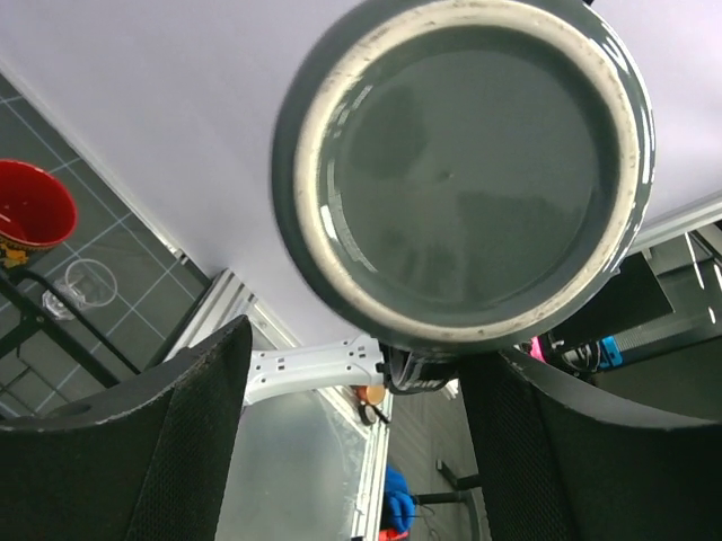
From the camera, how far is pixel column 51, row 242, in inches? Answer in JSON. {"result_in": 18.8}
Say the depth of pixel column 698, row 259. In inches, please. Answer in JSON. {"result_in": 181.7}
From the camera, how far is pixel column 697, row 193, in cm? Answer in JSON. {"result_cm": 69.4}
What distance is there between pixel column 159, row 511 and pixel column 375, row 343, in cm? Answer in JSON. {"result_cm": 50.3}
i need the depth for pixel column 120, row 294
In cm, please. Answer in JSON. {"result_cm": 65.3}
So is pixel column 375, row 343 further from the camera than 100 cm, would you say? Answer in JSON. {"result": false}
